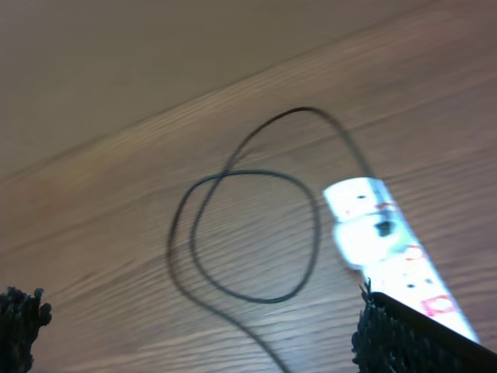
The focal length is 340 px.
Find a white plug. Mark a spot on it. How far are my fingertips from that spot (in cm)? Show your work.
Where the fingertips would meet: pixel (200, 308), depth ≈ 9.5 cm
White plug: pixel (388, 255), depth ≈ 33.7 cm
Forward = object depth − fingertip depth = 33.7 − 9.5 = 24.2 cm
Right of the fingertips ≈ 19.0 cm
Down from the fingertips ≈ 3.6 cm
Straight-line distance = √(forward² + right² + down²) = √(24.2² + 19.0² + 3.6²) = 31.0 cm
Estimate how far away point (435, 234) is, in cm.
37.6
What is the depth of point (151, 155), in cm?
57.2
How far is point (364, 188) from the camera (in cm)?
40.1
